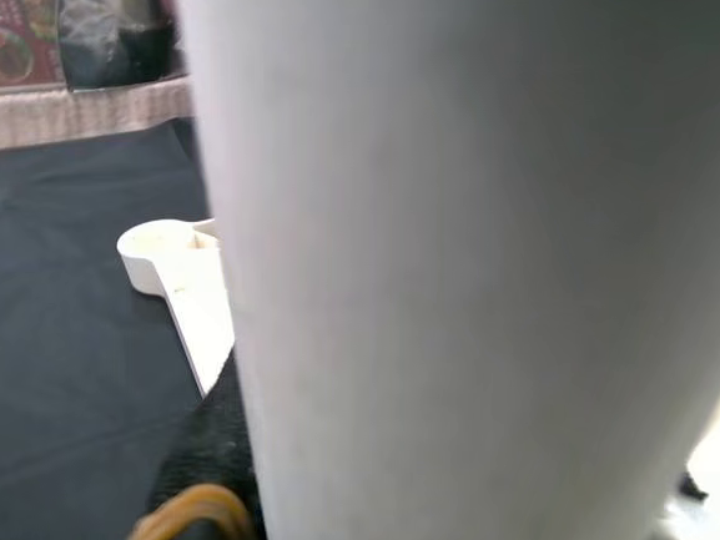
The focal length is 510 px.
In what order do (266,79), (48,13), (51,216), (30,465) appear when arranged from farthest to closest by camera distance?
(48,13), (51,216), (30,465), (266,79)

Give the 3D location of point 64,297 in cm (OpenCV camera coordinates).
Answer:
(-21.4, 2.0, 35.7)

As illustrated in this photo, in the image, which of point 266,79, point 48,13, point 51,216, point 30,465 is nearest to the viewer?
point 266,79

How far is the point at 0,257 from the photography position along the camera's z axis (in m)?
0.401

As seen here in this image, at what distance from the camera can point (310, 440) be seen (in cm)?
5.5

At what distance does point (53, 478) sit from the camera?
0.237 meters

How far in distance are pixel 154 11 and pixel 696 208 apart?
1.047 meters

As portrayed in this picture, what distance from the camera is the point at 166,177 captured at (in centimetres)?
53.7

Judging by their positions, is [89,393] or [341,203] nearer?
[341,203]

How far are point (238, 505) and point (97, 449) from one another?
233mm

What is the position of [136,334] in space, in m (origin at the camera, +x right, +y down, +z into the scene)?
(-0.145, 0.042, 0.323)

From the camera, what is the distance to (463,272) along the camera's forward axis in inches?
1.75

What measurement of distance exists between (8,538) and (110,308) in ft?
0.528

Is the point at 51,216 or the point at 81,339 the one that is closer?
the point at 81,339

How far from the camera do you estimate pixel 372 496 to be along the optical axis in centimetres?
5.6

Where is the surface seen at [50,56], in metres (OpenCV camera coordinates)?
(-0.520, -0.358, 0.826)

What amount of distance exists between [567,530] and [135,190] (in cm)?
53.0

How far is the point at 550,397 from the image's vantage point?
48 mm

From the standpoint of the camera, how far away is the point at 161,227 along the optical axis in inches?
14.80

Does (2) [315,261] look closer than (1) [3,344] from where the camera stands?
Yes

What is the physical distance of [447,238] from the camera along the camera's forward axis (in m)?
0.044

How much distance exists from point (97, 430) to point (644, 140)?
288mm
